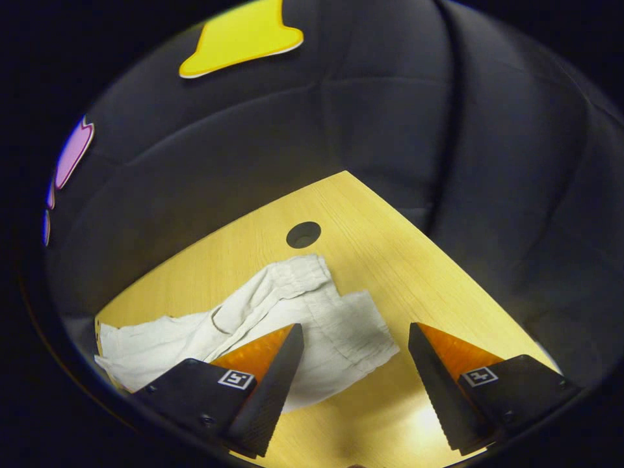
depth at the spot at 188,210 (cm):
37.9
larger camera distance the spot at 266,155 or the spot at 504,314:
spot at 266,155
the spot at 396,89 z distance from camera (cm):
30.9
sensor-to-spot at 486,340 distance (cm):
14.9
estimated depth of the spot at 325,188 (cm):
45.6
the spot at 353,174 distance from viewpoint (cm):
49.1
